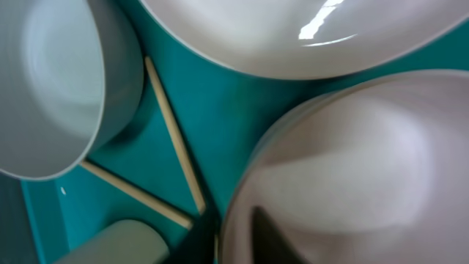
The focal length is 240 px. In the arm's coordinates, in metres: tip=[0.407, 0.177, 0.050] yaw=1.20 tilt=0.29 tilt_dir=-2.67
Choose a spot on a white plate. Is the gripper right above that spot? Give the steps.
White plate: at (272, 39)
Where the gripper would land: (251, 170)
Error right in the picture ≈ 0.010 m
Error up in the picture ≈ 0.074 m
Picture right, in the arm's axes = (cos(yaw), sin(yaw)) = (cos(1.20), sin(1.20)) = (0.362, 0.932)
Picture up, in the arm's axes = (-sin(yaw), cos(yaw)) = (-0.932, 0.362)
Move = error right × picture right + error up × picture up = 0.010 × (0.362, 0.932) + 0.074 × (-0.932, 0.362) = (-0.065, 0.036) m
Target = tip + move = (0.407, 0.177) + (-0.065, 0.036) = (0.342, 0.213) m
Length of the move = √((-0.065)² + 0.036²) = 0.074 m
Lined up (within 0.02 m)? 0.074 ≥ 0.02, so no
